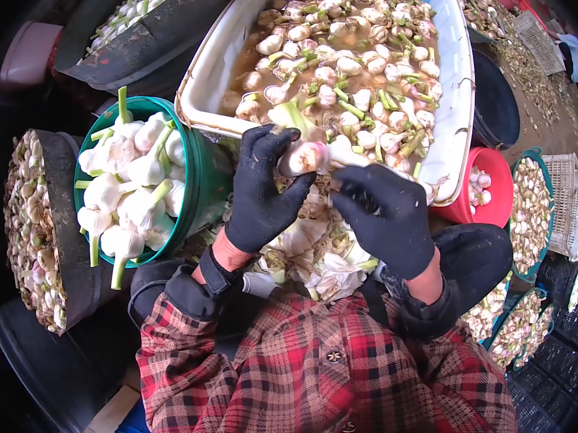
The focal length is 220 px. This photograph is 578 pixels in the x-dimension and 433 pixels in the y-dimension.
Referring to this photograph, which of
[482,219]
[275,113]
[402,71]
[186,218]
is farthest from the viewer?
[482,219]

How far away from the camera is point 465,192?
42.3cm

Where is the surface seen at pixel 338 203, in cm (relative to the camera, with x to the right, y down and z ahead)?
(4.7, -1.2, 20.8)

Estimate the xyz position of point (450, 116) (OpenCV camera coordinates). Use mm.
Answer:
(318, -203, 319)

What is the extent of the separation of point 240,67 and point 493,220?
0.84 m

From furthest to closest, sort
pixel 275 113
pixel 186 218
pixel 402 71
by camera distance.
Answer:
pixel 402 71, pixel 186 218, pixel 275 113

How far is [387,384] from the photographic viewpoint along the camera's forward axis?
0.15m

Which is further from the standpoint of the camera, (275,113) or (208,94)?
(208,94)

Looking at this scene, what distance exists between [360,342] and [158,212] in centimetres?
32.0

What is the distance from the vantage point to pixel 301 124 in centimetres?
23.2

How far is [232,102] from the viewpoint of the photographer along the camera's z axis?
1.243 ft

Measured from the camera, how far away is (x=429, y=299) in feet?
0.66

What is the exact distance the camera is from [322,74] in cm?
37.3

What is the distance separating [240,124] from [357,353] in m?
0.33

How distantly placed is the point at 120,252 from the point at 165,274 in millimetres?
88

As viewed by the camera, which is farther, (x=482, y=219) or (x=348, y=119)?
(x=482, y=219)

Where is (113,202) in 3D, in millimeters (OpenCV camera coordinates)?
(-276, -25, 270)

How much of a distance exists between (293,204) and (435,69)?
0.50 metres

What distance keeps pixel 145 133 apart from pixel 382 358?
16.34 inches

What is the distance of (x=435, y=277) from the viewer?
0.20 m

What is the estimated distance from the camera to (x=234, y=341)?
346mm

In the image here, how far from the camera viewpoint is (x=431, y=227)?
2.192 ft
